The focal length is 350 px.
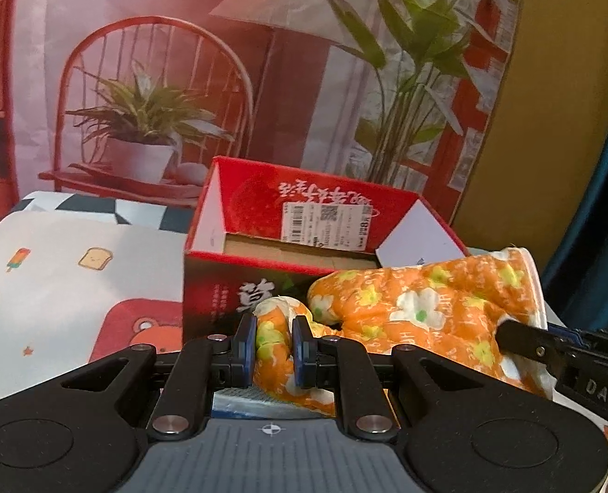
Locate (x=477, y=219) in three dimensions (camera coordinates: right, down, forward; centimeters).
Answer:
(41.9, -6.3, 75.3)

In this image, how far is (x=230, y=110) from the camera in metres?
0.574

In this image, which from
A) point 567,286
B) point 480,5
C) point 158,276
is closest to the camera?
point 158,276

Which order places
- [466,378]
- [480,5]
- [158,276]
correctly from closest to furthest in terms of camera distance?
[466,378] < [158,276] < [480,5]

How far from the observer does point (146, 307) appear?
1.107 ft

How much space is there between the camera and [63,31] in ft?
1.388

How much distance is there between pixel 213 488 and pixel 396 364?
6.4 cm

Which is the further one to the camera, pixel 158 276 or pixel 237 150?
pixel 237 150

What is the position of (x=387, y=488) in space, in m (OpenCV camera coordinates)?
(0.014, 0.038, 0.044)

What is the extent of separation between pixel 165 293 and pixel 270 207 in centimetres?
17.9

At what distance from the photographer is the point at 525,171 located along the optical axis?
66.8 cm

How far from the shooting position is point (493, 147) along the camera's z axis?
0.660 metres

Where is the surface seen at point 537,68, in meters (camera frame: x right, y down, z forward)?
(0.518, -0.377, 0.547)

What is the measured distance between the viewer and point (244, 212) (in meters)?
0.455

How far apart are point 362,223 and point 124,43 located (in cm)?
51.0

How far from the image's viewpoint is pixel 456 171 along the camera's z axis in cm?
69.1

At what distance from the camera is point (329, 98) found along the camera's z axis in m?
0.586

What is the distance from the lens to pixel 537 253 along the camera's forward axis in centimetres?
72.9

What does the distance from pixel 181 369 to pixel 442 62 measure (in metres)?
0.685

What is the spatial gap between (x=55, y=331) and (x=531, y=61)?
925 mm

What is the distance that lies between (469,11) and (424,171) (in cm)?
35.8

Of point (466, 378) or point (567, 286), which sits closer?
point (466, 378)

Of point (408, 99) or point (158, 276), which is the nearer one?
point (158, 276)
